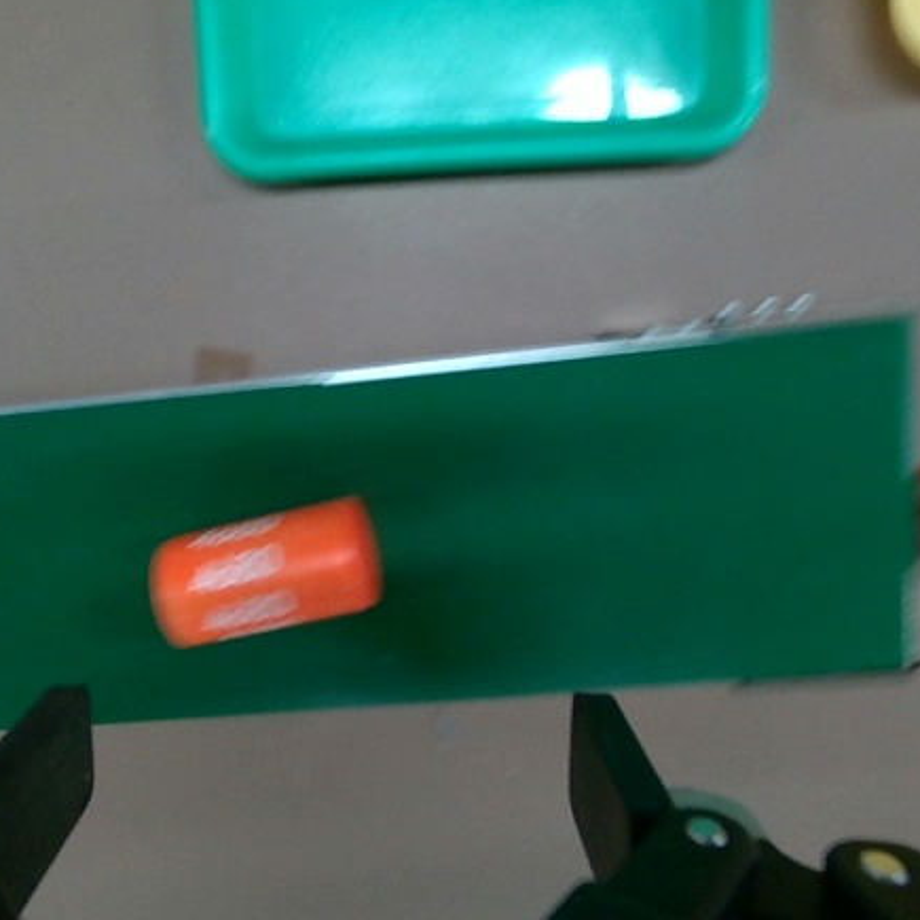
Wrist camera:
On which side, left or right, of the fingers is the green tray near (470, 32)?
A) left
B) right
B
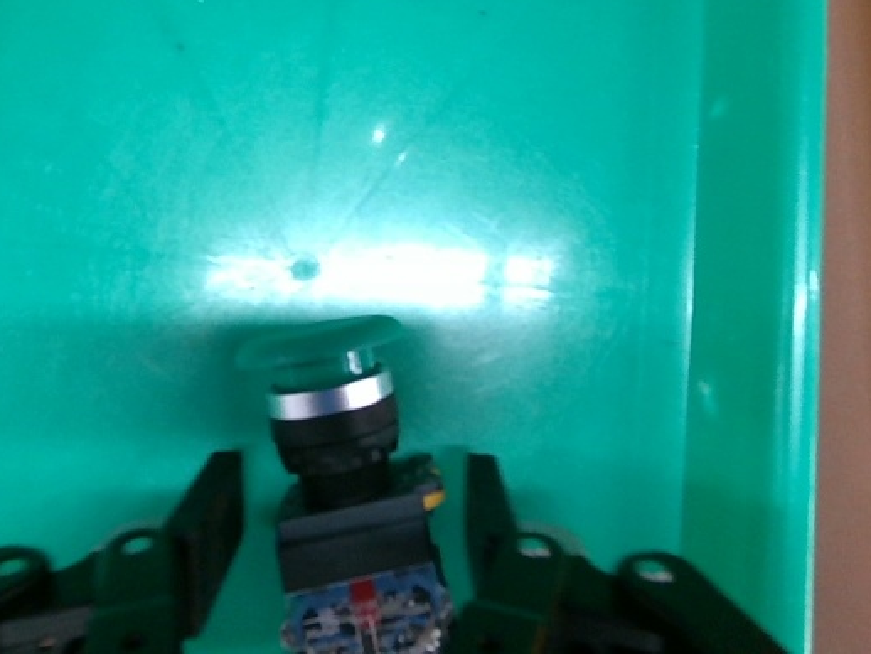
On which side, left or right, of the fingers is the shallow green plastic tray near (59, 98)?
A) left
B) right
A
